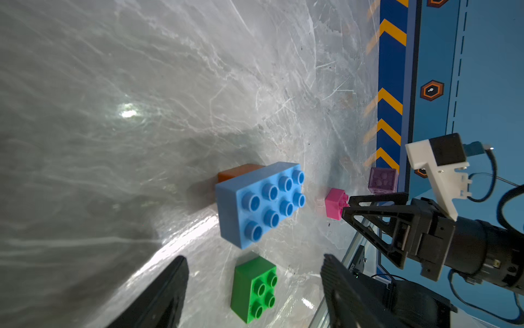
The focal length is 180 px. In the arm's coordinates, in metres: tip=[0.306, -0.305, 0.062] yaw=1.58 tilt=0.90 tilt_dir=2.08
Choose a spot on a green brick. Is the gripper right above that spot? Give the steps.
Green brick: pixel (254, 288)
Spot straight below the gripper: (205, 235)
Error right in the picture ~ 0.029 m
Error up in the picture ~ -0.043 m
Picture right, in the arm's axes = (cos(yaw), sin(yaw)) = (cos(1.58), sin(1.58)) = (-0.009, 1.000)
Picture up, in the arm's axes = (-sin(yaw), cos(yaw)) = (-1.000, -0.009)
Move = error right * picture right + error up * picture up = 0.029 * (-0.009, 1.000) + (-0.043) * (-1.000, -0.009) = (0.043, 0.029) m
New position = tip + move = (0.306, -0.305) + (0.043, 0.029) = (0.349, -0.276) m
Length of the move = sqrt(0.043**2 + 0.029**2) = 0.052 m
Lined up (within 0.02 m)? 0.052 >= 0.02, so no
